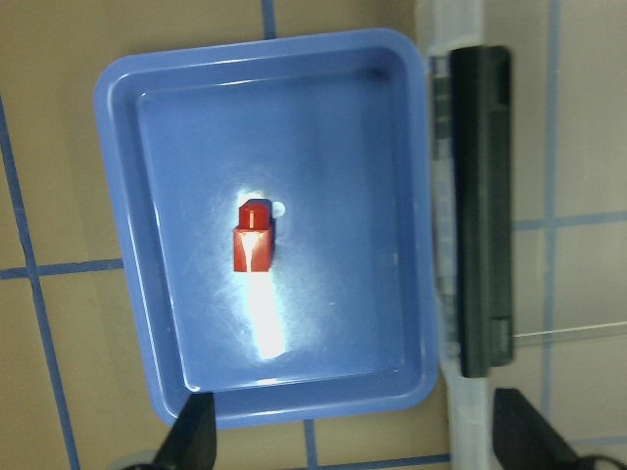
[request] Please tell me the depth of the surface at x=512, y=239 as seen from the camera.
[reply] 24.9 cm
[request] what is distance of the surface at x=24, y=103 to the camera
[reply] 38.5 cm
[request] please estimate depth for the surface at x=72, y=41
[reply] 37.6 cm
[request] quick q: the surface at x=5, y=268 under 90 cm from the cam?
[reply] Yes
